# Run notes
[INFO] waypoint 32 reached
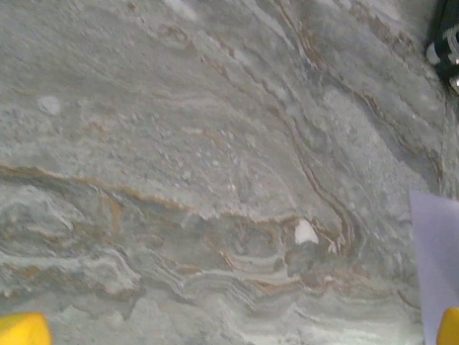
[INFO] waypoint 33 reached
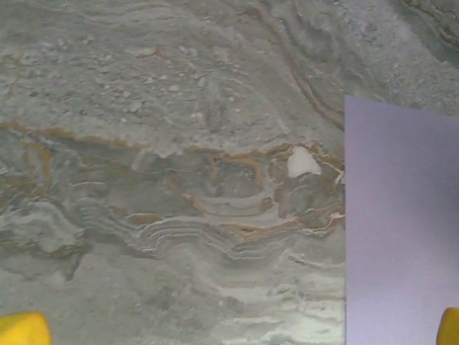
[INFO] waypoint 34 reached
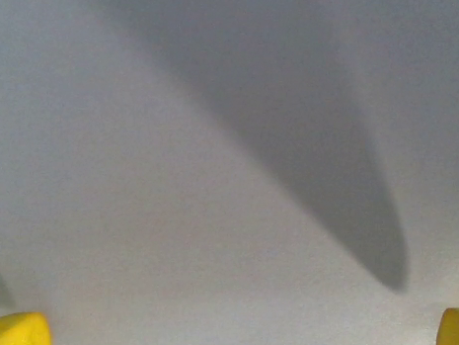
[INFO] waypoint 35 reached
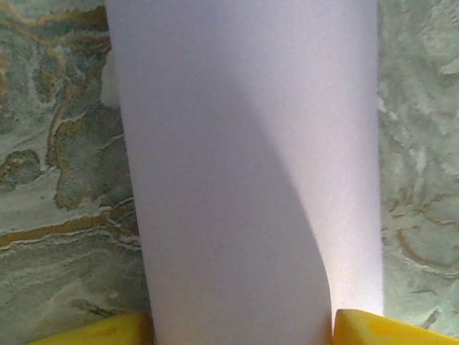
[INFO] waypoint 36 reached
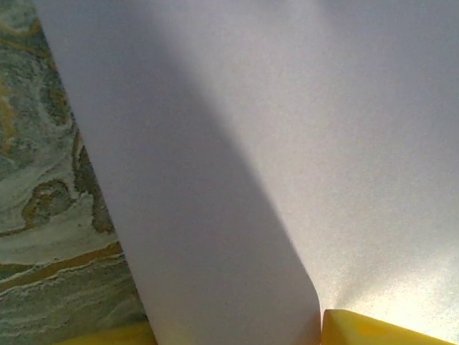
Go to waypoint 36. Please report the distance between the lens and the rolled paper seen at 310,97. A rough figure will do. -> 3 in.
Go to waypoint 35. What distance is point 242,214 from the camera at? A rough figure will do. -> 3 in.
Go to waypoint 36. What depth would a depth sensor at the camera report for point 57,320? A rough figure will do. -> 3 in.
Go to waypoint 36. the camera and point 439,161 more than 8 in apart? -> No.
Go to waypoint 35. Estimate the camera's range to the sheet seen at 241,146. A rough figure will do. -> 3 in.
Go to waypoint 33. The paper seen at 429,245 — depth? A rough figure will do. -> 10 in.
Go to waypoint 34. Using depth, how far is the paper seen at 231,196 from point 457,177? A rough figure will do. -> 2 in.
